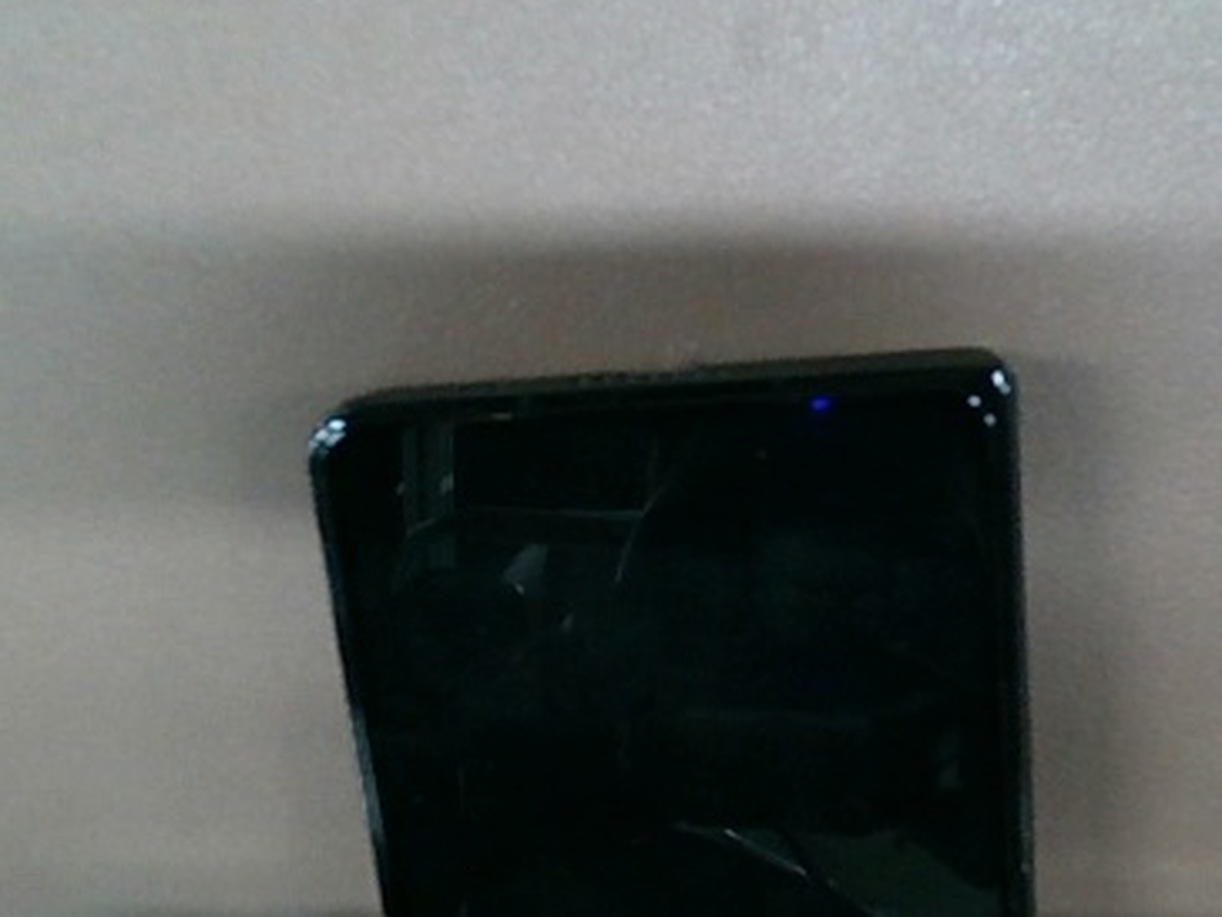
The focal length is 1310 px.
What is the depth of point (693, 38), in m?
0.123
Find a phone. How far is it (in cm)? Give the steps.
Location: (683, 626)
Endpoints: (375, 842), (1030, 822)
Span in the image = √((1030 - 375)² + (842 - 822)²) = 655 px
Physical span ≈ 6.9 cm
Depth = focal length × physical span / span in the image = 1310 × 6.9 / 655 = 13.8 cm
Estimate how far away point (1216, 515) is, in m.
0.135
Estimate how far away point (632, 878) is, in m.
0.137
